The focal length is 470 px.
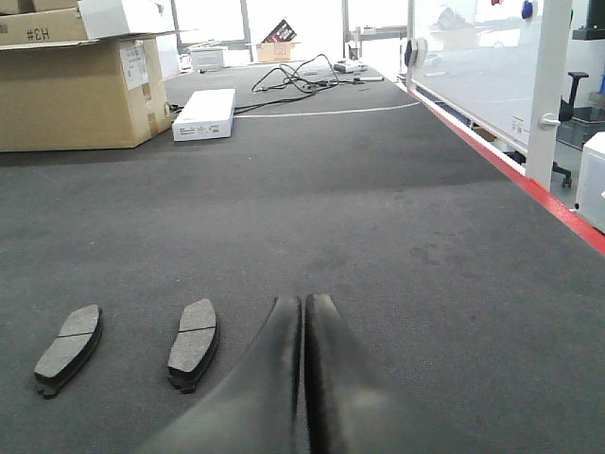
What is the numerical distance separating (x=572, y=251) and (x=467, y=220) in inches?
5.06

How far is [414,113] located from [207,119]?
0.554 metres

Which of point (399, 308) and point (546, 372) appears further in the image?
point (399, 308)

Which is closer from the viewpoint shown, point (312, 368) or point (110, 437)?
point (312, 368)

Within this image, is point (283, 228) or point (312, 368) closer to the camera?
point (312, 368)

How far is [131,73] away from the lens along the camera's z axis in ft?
3.683

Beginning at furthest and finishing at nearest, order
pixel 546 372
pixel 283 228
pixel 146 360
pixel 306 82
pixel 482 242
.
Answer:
1. pixel 306 82
2. pixel 283 228
3. pixel 482 242
4. pixel 146 360
5. pixel 546 372

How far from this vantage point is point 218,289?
0.494m

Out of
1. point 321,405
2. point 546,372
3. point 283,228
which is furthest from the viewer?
point 283,228

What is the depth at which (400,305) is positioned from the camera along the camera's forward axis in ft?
1.461

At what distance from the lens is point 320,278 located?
0.502 meters

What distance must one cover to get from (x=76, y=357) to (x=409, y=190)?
51.9cm

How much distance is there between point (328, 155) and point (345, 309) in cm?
55.8

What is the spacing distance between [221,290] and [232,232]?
0.150 metres

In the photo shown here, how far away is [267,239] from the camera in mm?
602

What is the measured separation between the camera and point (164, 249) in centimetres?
59.5

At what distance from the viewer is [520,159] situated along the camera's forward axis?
0.824 meters

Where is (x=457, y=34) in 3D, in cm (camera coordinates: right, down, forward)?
(40.3, -46.3, 123.4)

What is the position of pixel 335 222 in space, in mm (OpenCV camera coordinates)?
(44, 15, 638)

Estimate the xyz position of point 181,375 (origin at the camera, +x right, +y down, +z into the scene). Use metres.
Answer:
(-0.093, 0.126, 0.364)

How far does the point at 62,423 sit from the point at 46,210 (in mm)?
507

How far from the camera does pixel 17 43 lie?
1092 millimetres

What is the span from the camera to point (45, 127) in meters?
1.126
